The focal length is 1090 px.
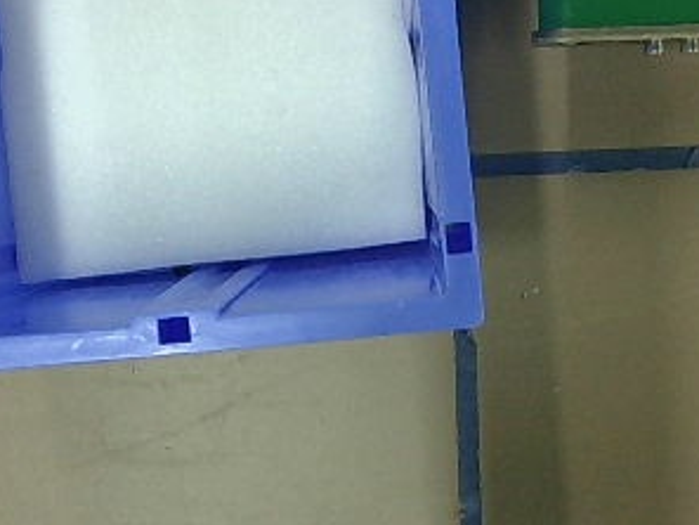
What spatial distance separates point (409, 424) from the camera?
16.64 inches

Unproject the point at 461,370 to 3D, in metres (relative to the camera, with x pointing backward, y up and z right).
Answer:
(-0.418, -0.041, 0.043)

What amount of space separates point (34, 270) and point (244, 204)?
0.077 m

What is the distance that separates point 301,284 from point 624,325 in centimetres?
13.8

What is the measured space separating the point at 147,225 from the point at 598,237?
0.166m

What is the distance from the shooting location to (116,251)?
391 mm

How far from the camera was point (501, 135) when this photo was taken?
406mm

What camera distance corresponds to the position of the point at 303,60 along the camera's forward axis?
382 mm

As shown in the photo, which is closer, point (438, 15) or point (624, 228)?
point (438, 15)

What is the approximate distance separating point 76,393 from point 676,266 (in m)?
0.235

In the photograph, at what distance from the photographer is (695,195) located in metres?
0.403

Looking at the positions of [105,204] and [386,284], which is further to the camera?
[105,204]

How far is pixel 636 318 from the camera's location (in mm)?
411

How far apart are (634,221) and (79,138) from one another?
20.5 cm

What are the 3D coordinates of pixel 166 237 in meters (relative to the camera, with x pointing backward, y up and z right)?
(-0.388, 0.009, -0.064)

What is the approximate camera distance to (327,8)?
380 mm

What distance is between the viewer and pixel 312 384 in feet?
1.389

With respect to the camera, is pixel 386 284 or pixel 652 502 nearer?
pixel 386 284

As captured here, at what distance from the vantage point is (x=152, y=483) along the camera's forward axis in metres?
0.433

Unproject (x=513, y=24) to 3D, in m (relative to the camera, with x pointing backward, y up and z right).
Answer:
(-0.400, 0.088, 0.061)

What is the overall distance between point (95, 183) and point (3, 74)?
1.93 inches
